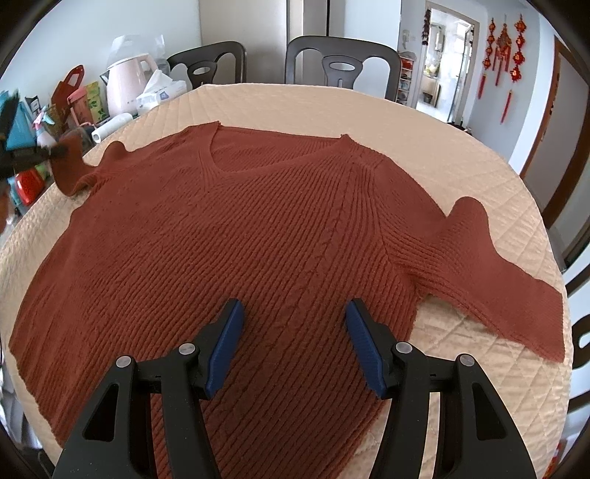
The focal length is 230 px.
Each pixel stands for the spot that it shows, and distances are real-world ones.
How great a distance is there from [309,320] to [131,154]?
13.83 inches

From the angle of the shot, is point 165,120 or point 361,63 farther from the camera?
point 361,63

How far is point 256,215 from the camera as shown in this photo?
174mm

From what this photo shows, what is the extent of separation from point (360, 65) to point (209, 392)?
0.923m

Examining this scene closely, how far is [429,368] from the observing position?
6.1 centimetres

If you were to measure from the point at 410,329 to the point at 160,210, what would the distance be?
0.716 ft

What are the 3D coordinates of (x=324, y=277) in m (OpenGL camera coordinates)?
(0.019, -0.018, -0.136)

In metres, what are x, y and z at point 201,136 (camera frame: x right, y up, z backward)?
(-0.133, 0.160, -0.280)

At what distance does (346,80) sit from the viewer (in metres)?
0.647

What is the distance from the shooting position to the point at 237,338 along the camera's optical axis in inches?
4.02

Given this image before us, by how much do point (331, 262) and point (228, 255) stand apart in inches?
2.69

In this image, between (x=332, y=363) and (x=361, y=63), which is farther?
(x=361, y=63)

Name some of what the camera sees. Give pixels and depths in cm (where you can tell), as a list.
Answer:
- paper roll (110, 127)
- beige quilted table cover (332, 107): 38.4 cm
- rust-red knitted sweater (258, 228): 16.4 cm
- raised sleeve (70, 169)
- red jar (25, 186)
- tissue pack (160, 92): 45.9 cm

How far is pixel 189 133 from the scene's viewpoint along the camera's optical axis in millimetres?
288

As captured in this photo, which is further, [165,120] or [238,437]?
[165,120]

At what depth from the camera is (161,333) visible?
0.109 m

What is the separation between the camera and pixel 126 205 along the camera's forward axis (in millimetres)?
185

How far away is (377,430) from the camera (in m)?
0.084
